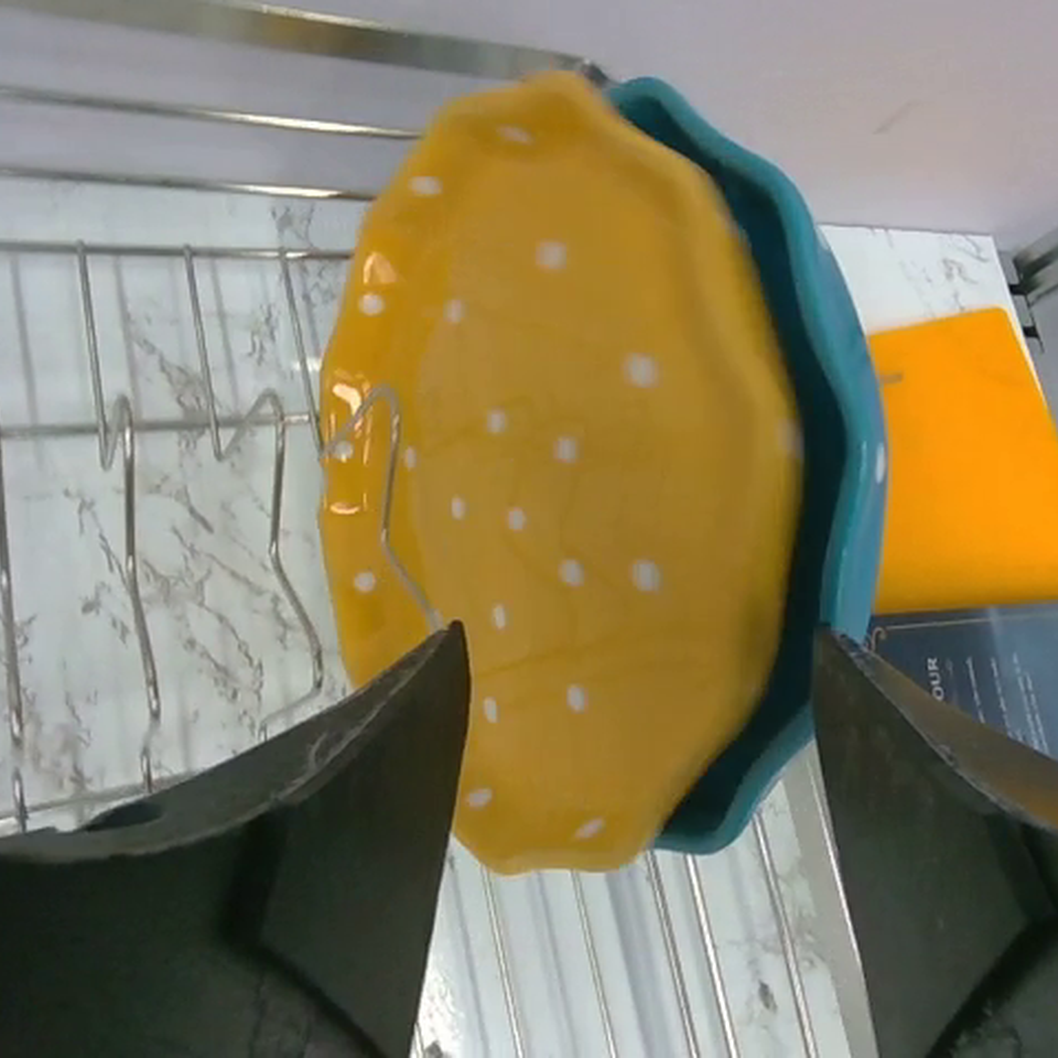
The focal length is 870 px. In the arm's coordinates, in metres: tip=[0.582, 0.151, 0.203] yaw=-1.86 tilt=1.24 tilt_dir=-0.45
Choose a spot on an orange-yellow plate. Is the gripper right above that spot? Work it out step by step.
Orange-yellow plate: pixel (554, 318)
Going straight down, the gripper lands at: (529, 700)
Error right in the image ≈ -0.008 m (measured parallel to the ground, though from here the point appears right of the landing spot)
Error up in the image ≈ 0.083 m
Image right, in the arm's axes = (cos(yaw), sin(yaw)) = (cos(-1.86), sin(-1.86)) = (-0.285, -0.958)
Image up, in the arm's axes = (-sin(yaw), cos(yaw)) = (0.958, -0.285)
Move = error right × image right + error up × image up = -0.008 × (-0.285, -0.958) + 0.083 × (0.958, -0.285) = (0.082, -0.016) m
Target = tip + move = (0.582, 0.151) + (0.082, -0.016) = (0.664, 0.135) m
Distance to move = √(0.082² + (-0.016)²) = 0.084 m
Lined up (within 0.02 m)? 0.084 ≥ 0.02, so no
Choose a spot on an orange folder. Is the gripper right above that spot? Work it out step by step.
Orange folder: pixel (990, 527)
Going straight down, the gripper lands at: (529, 700)
Error right in the image ≈ 0.279 m
Error up in the image ≈ 0.121 m
Image right, in the arm's axes = (cos(yaw), sin(yaw)) = (cos(-1.86), sin(-1.86)) = (-0.285, -0.958)
Image up, in the arm's axes = (-sin(yaw), cos(yaw)) = (0.958, -0.285)
Move = error right × image right + error up × image up = 0.279 × (-0.285, -0.958) + 0.121 × (0.958, -0.285) = (0.036, -0.302) m
Target = tip + move = (0.582, 0.151) + (0.036, -0.302) = (0.618, -0.151) m
Distance to move = √(0.036² + (-0.302)²) = 0.304 m
Lined up (within 0.02 m)? 0.304 ≥ 0.02, so no
